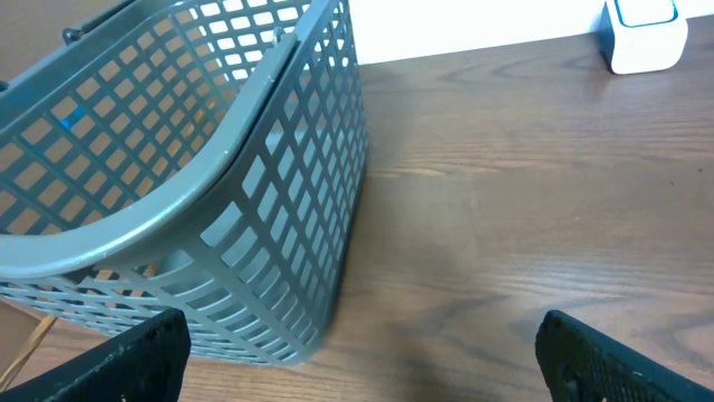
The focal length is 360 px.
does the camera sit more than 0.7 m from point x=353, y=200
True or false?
False.
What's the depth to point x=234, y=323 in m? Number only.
0.247
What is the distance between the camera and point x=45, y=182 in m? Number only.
0.333
